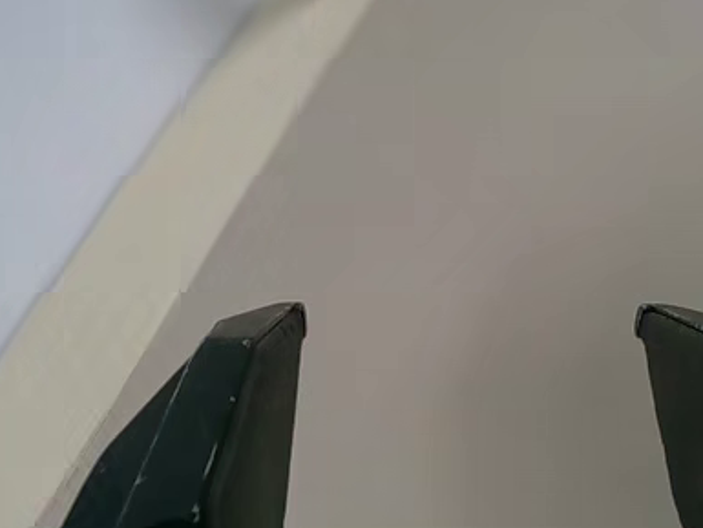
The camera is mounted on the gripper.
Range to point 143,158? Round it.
About 25 inches.

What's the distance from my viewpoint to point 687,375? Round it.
About 3 inches.

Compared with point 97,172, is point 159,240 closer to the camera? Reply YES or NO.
YES.

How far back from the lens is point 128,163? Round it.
About 25 inches.

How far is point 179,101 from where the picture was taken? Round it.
About 26 inches.

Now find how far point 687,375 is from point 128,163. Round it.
About 23 inches.

